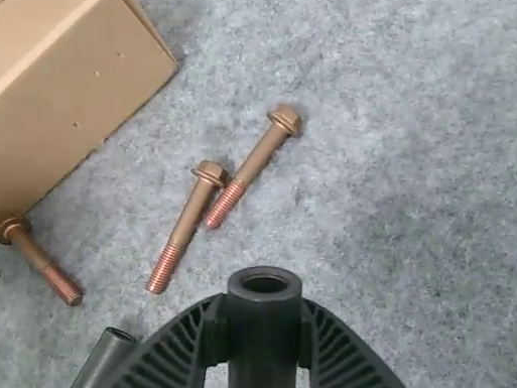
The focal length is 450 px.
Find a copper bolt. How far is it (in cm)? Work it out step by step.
Pixel: (286, 121)
Endpoints: (211, 207), (294, 110)
Span in the image = √((294 - 211)² + (207 - 110)²) = 128 px
True span ≈ 6.7 cm
Depth = focal length · true span / span in the image = 450 · 6.7 / 128 = 23.6 cm
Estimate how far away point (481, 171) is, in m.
0.213
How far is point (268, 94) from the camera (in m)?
0.260
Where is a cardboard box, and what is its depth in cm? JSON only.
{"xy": [55, 68], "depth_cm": 23.3}
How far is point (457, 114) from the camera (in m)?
0.225
